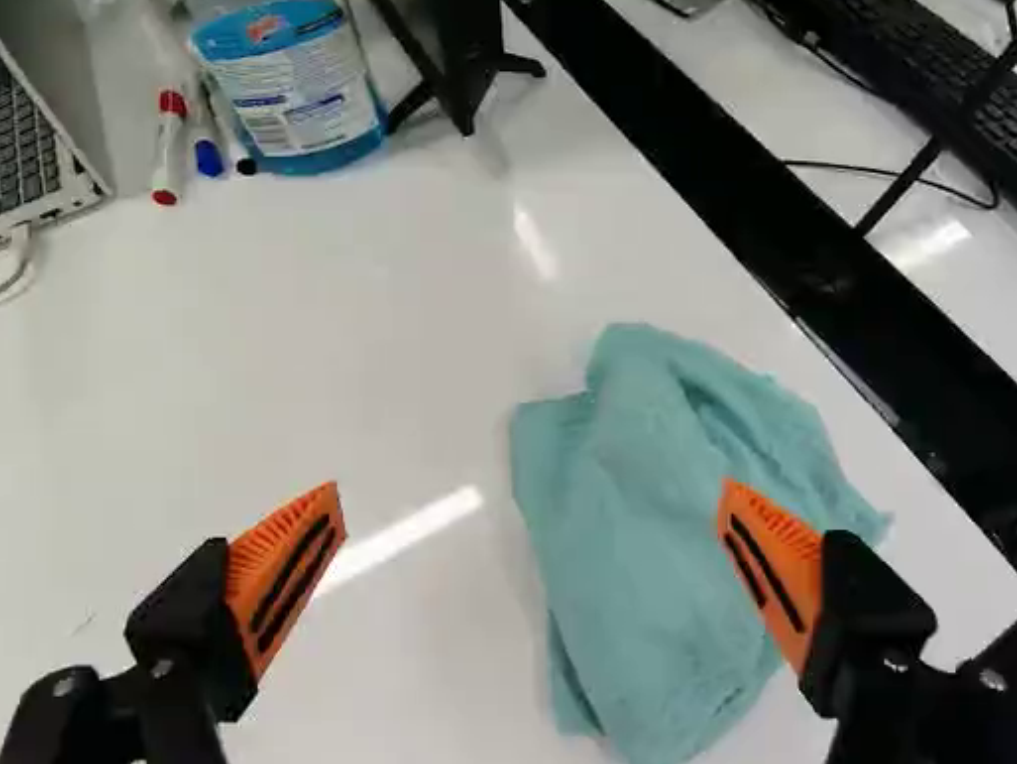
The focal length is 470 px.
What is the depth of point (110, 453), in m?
0.295
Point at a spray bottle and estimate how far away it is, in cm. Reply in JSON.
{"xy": [286, 64], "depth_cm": 30.7}
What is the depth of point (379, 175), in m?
0.383
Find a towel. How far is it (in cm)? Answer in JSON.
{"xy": [671, 552], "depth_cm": 22.9}
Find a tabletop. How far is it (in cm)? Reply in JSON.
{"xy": [334, 330], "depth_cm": 32.9}
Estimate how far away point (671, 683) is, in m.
0.224
